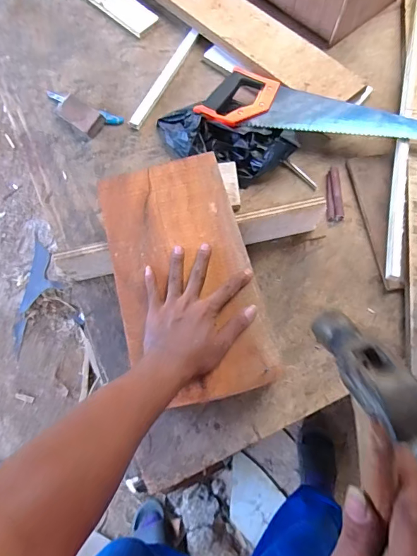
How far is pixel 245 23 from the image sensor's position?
0.821 metres

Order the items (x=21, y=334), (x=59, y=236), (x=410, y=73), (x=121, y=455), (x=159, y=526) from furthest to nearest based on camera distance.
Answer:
(x=21, y=334), (x=159, y=526), (x=410, y=73), (x=59, y=236), (x=121, y=455)

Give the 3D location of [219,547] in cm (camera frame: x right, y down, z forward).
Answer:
(3.2, 78.5, 122.1)

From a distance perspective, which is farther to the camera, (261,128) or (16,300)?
(16,300)

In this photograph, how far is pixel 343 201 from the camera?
0.732 metres

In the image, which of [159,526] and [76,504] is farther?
[159,526]

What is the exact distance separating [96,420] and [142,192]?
0.366 metres

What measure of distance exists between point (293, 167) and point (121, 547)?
79.4 centimetres

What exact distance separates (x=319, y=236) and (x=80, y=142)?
1.598 ft

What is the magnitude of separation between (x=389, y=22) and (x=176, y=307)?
0.824 meters

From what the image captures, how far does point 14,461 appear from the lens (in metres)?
0.300

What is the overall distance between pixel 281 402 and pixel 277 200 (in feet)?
1.163

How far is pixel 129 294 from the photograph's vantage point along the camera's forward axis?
56.3cm

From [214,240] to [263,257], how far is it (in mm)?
146

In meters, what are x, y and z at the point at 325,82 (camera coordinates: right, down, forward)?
(0.223, -0.373, 0.765)

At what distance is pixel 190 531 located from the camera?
1.236 m

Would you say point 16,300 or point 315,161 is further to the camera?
point 16,300

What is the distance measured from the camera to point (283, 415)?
0.611 meters

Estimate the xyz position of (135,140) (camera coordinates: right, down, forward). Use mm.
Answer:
(-143, -269, 777)

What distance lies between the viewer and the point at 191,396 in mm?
520

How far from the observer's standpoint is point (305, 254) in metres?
0.698

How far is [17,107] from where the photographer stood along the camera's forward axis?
802 mm

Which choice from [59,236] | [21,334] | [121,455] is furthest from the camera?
[21,334]
